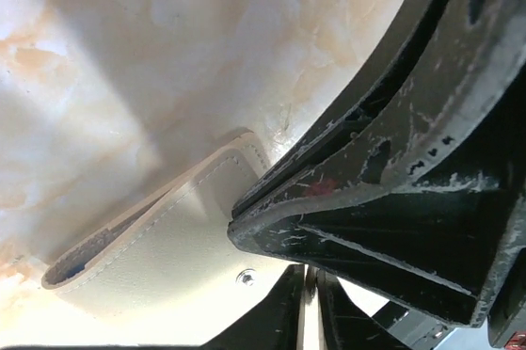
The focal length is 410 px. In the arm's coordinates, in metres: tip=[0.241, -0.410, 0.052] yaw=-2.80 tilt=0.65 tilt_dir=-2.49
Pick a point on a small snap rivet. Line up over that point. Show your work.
Small snap rivet: pixel (247, 277)
Where the gripper would land: (258, 227)
Error right in the picture ≈ -0.015 m
Error up in the picture ≈ -0.007 m
Picture right, in the arm's axes = (cos(yaw), sin(yaw)) = (cos(-2.80), sin(-2.80)) = (-0.942, -0.335)
Picture up, in the arm's axes = (-sin(yaw), cos(yaw)) = (0.335, -0.942)
Move = error right × picture right + error up × picture up = -0.015 × (-0.942, -0.335) + (-0.007) × (0.335, -0.942) = (0.012, 0.012) m
Goal = tip + move = (0.241, -0.410) + (0.012, 0.012) = (0.253, -0.398) m
Length of the move = √(0.012² + 0.012²) = 0.017 m
Lined up to begin with (within 0.02 m)? 0.017 < 0.02, so yes
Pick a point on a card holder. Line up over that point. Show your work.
Card holder: pixel (157, 254)
Where the gripper would land: (258, 227)
Error right in the picture ≈ -0.045 m
Error up in the picture ≈ 0.020 m, ignoring height (the point only appears below the landing spot because of the viewpoint)
Picture right, in the arm's axes = (cos(yaw), sin(yaw)) = (cos(-2.80), sin(-2.80)) = (-0.942, -0.335)
Picture up, in the arm's axes = (-sin(yaw), cos(yaw)) = (0.335, -0.942)
Move = error right × picture right + error up × picture up = -0.045 × (-0.942, -0.335) + 0.020 × (0.335, -0.942) = (0.049, -0.004) m
Goal = tip + move = (0.241, -0.410) + (0.049, -0.004) = (0.290, -0.414) m
Length of the move = √(0.049² + (-0.004)²) = 0.049 m
Lined up to begin with (within 0.02 m)? 0.049 ≥ 0.02, so no
